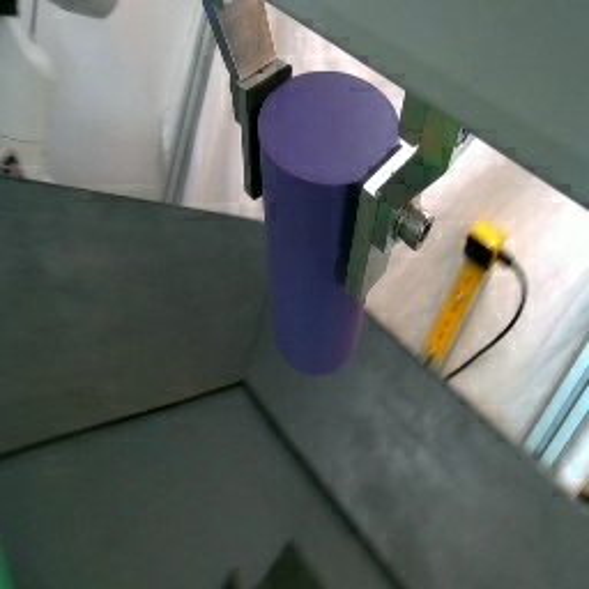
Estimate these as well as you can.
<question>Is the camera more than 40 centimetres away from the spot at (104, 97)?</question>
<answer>Yes.</answer>
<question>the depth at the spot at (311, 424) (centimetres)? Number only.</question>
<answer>52.6</answer>
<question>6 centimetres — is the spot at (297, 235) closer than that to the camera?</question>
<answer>No.</answer>
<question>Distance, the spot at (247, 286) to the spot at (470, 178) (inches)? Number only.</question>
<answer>15.1</answer>
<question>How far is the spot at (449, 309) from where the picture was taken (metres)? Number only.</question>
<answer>0.569</answer>
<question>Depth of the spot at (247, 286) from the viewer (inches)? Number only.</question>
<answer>23.9</answer>
